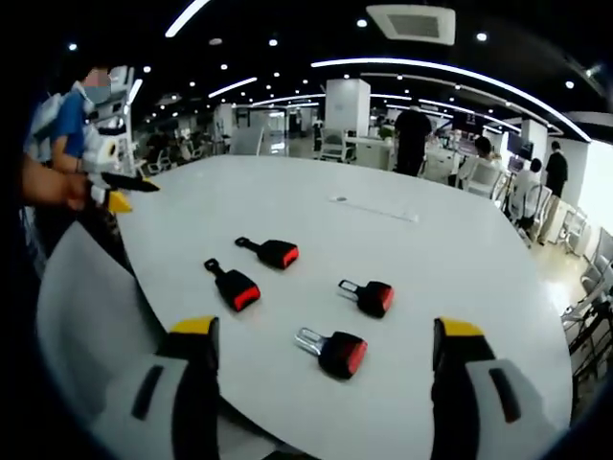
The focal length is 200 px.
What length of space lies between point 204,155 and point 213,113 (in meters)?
1.786

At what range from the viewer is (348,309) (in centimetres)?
29.2

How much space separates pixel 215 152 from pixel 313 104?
3357 mm

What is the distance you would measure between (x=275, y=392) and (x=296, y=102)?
6945 mm

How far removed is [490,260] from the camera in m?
0.383

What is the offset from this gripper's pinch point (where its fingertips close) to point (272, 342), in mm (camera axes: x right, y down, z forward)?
(-64, 85, 114)

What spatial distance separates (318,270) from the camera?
370mm

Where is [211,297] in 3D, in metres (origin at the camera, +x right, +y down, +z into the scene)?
(-0.180, 0.109, 0.299)

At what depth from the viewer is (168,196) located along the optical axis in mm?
762

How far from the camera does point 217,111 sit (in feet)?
17.581

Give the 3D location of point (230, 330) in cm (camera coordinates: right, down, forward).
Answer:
(-12.5, 14.0, 25.0)

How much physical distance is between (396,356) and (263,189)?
2.421 feet

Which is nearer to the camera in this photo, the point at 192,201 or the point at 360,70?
the point at 192,201

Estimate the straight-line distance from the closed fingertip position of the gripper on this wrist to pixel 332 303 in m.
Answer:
0.185

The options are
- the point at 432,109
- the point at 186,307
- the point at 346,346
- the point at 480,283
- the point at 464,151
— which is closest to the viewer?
the point at 346,346

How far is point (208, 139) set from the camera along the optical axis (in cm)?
517.2

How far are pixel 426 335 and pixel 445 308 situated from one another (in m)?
0.075

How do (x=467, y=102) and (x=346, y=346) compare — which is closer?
(x=346, y=346)

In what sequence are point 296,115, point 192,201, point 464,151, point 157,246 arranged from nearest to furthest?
point 157,246
point 192,201
point 464,151
point 296,115

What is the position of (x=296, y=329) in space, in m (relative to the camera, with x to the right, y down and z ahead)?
(-0.029, 0.134, 0.260)

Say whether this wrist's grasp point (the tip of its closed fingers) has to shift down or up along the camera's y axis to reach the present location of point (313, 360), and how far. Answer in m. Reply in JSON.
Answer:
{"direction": "down", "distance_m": 0.098}

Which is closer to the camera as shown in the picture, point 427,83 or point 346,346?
point 346,346

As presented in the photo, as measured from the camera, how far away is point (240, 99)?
5.697 m

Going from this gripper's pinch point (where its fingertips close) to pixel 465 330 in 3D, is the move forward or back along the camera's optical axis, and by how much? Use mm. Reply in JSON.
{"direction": "back", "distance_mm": 52}

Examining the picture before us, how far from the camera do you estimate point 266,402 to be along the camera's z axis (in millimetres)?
165

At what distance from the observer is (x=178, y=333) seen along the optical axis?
0.074 m

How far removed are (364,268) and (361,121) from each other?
17.675ft
